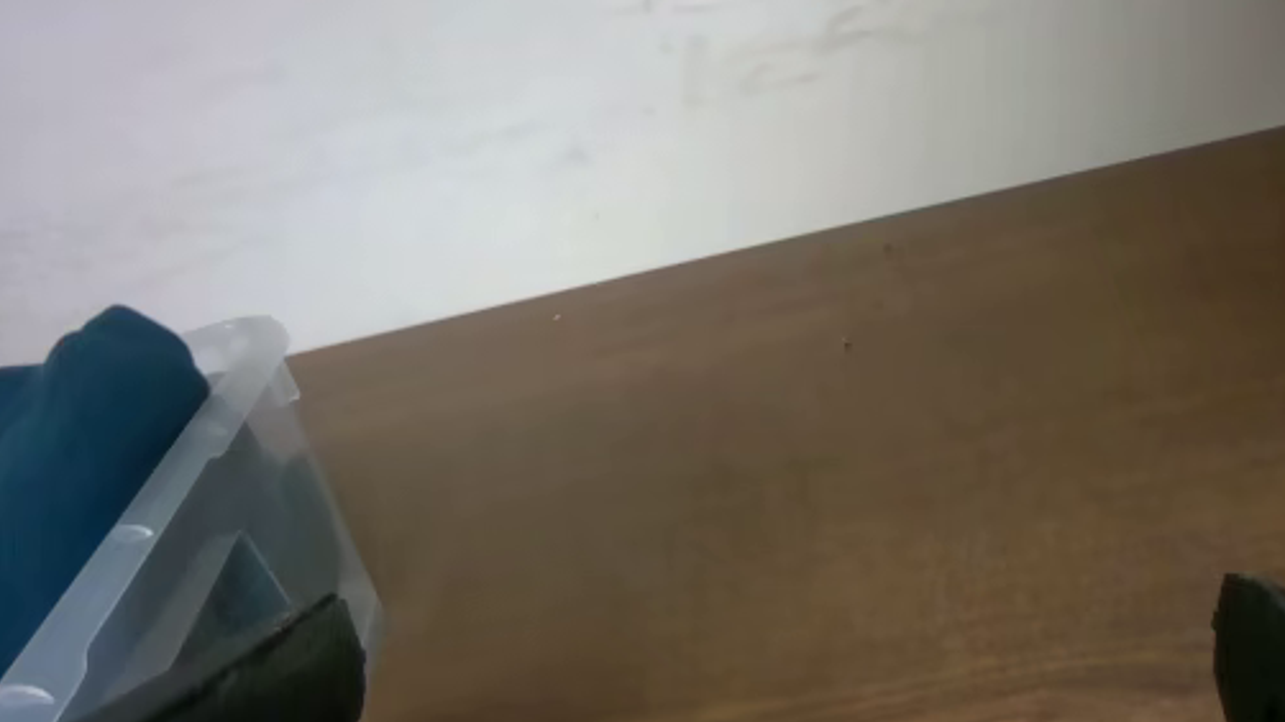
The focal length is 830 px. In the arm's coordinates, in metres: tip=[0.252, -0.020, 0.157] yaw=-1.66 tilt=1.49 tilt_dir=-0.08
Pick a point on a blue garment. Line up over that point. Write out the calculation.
Blue garment: at (62, 426)
Going straight down, the gripper lands: below the picture
Offset right in the picture ≈ -0.193 m
Offset up in the picture ≈ 0.114 m
Picture right, in the arm's axes = (cos(yaw), sin(yaw)) = (cos(-1.66), sin(-1.66)) = (-0.089, -0.996)
Picture up, in the arm's axes = (-sin(yaw), cos(yaw)) = (0.996, -0.089)
Move = offset right · picture right + offset up · picture up = -0.193 · (-0.089, -0.996) + 0.114 · (0.996, -0.089) = (0.131, 0.182) m
Goal = tip + move = (0.252, -0.020) + (0.131, 0.182) = (0.383, 0.162) m
Distance to move = √(0.131² + 0.182²) = 0.224 m
Already lined up (within 0.02 m)? 0.224 ≥ 0.02, so no
